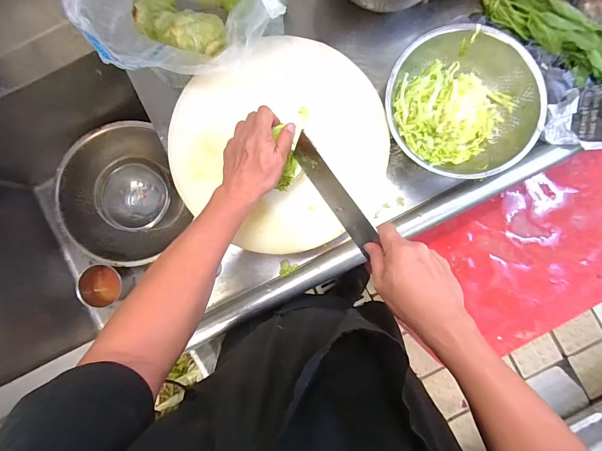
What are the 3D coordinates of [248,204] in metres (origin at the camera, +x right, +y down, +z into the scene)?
(-0.069, -0.028, 0.426)

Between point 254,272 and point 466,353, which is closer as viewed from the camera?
point 466,353

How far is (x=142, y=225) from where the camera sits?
79.5cm

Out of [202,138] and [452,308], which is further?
[202,138]

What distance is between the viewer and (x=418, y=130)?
57.4 cm

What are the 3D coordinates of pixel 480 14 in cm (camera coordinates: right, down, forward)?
(33.7, -39.7, 60.4)

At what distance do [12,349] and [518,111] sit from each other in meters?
1.13

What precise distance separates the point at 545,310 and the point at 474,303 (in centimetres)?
16.5

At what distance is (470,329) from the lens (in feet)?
1.08

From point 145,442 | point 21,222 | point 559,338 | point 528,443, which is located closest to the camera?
point 145,442

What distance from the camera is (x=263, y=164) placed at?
42.2 centimetres

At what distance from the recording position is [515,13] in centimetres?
58.6

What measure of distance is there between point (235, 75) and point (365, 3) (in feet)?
0.88

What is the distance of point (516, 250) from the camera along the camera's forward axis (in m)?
0.85

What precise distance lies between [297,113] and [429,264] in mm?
330

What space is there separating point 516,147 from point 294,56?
15.88 inches

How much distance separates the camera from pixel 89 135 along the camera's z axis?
2.740 feet

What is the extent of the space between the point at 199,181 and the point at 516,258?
814 millimetres

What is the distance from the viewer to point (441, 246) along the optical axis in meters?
0.85

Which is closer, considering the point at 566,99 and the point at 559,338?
the point at 566,99

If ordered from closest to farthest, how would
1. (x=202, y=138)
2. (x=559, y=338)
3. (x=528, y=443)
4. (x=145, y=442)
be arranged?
1. (x=145, y=442)
2. (x=528, y=443)
3. (x=202, y=138)
4. (x=559, y=338)

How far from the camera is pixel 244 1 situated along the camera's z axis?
49.0 cm

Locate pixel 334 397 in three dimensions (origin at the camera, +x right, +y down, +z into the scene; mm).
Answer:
(28, 146, 274)
